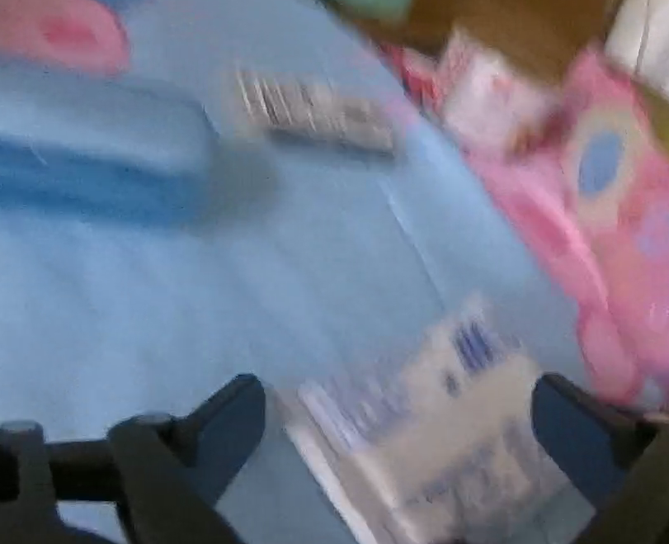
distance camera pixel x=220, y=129 Close to 10.5 inches.
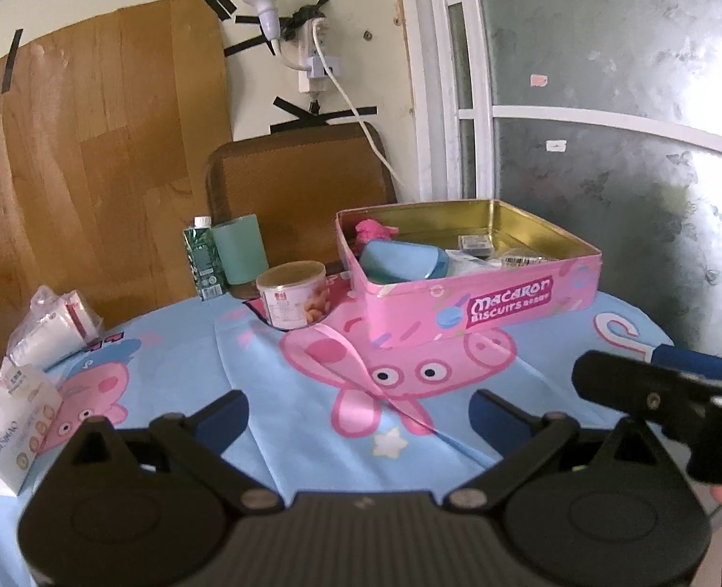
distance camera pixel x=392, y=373 Close to 12.6 inches.
